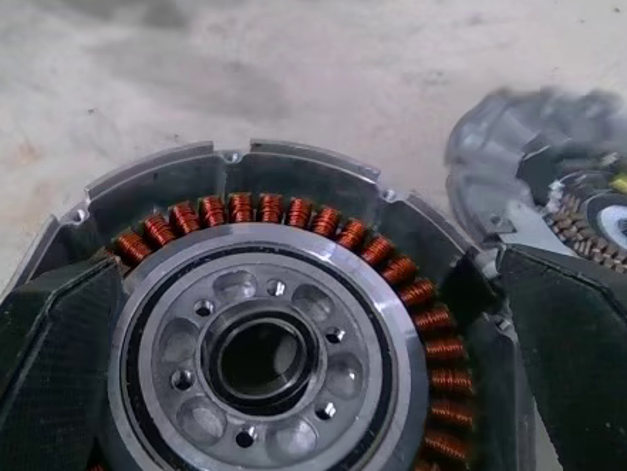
**Question:** From this vantage point, how far off is pixel (445, 59)? Tell me briefly.
**Answer:** Relative to the camera, pixel (445, 59) sits at a depth of 19.3 centimetres.

**Question:** What distance separates pixel (425, 47) from the camera? Tell me briefly.
**Answer:** Pixel (425, 47) sits 19.5 centimetres from the camera.

**Question:** Please verify whether the lens is less than 20 centimetres from pixel (614, 209). Write 1 for yes and 0 for no.
**Answer:** 1

**Question:** What distance is pixel (488, 161) from the camera at? Tell me briefly.
**Answer:** Looking through the camera, pixel (488, 161) is about 15.0 centimetres away.

**Question:** Need depth of pixel (560, 151) from the camera. Tell me briefly.
**Answer:** Relative to the camera, pixel (560, 151) sits at a depth of 15.6 centimetres.

**Question:** Please determine how far apart pixel (488, 161) and pixel (614, 209) are. Tell me briefly.
**Answer:** A string stretched from pixel (488, 161) to pixel (614, 209) would measure 3.4 centimetres.

**Question:** What distance separates pixel (53, 144) from pixel (560, 151)? Tell me briefly.
**Answer:** The Euclidean distance from pixel (53, 144) to pixel (560, 151) measures 13.8 centimetres.

**Question:** Of pixel (53, 144) and pixel (154, 161), which sits deeper in the scene? Tell me briefly.
**Answer:** Of pixel (53, 144) and pixel (154, 161), the more remote from the camera is pixel (53, 144).

